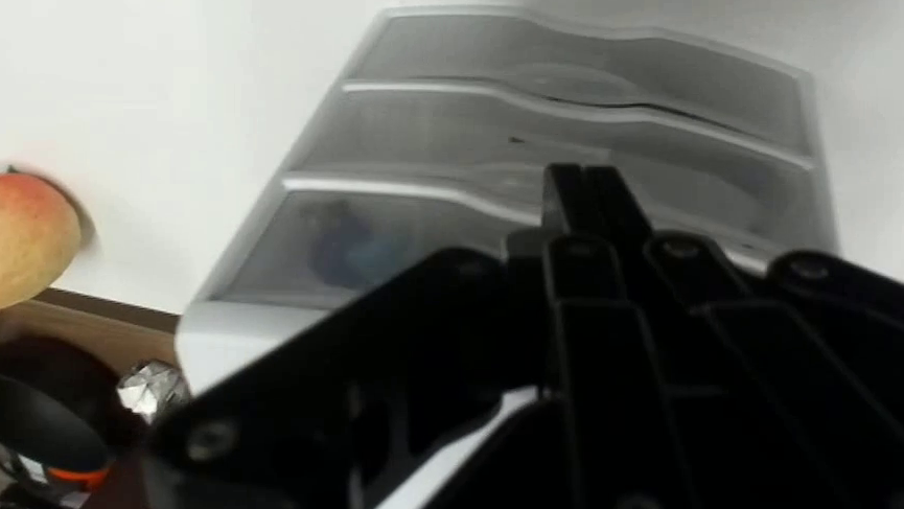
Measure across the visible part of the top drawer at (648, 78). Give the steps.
True size ≈ 16.4 cm
Endpoints: (375, 33), (803, 105)
Apparent size = √((803 - 375)² + (105 - 33)²) = 434 px
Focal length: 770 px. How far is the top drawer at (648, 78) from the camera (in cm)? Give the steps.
Depth = focal length · true size / apparent size = 770 · 16.4 / 434 = 29.1 cm
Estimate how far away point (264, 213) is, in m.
0.224
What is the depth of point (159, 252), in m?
0.477
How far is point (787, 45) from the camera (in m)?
0.289
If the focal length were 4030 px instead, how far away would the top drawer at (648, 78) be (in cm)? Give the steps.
Depth = focal length · true size / apparent size = 4030 · 16.4 / 434 = 152.3 cm
